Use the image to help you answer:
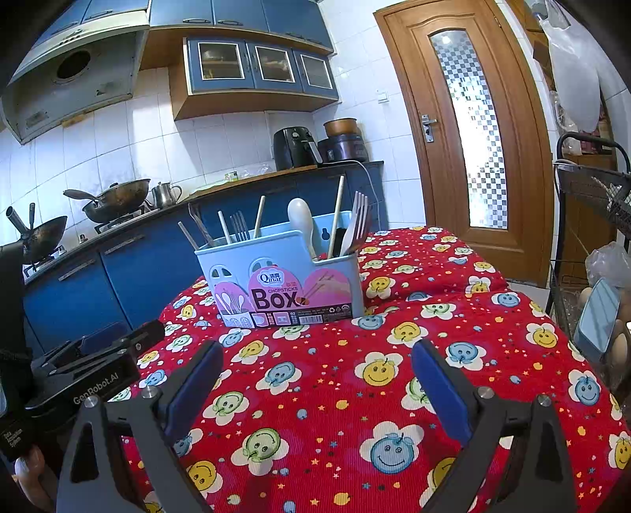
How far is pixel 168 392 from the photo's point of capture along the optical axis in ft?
0.214

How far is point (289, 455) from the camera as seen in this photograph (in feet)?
0.406

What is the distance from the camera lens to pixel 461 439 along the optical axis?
0.054 metres

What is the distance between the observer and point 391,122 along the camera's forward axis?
1295mm

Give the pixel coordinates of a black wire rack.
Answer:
[595,189]

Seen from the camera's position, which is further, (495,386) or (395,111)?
(395,111)

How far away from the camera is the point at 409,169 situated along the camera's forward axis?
4.520 ft

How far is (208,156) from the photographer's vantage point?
1.178m

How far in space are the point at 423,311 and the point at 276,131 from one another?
5.405 feet

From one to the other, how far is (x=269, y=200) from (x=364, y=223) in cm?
80.8

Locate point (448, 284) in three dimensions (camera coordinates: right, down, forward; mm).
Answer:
(174, 14, 284)

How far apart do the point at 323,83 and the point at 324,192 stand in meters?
0.919

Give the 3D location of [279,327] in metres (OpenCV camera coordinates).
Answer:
(-0.043, 0.063, 0.279)

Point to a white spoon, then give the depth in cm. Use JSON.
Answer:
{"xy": [300, 218], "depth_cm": 28.2}

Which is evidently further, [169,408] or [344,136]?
[344,136]

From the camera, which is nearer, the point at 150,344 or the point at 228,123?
the point at 150,344

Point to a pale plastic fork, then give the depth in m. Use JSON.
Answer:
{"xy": [349, 238], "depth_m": 0.236}

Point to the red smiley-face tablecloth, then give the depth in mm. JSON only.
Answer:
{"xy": [355, 378], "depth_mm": 180}

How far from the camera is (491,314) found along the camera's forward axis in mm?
198

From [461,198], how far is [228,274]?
1.439 meters

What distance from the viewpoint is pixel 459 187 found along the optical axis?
1202 millimetres
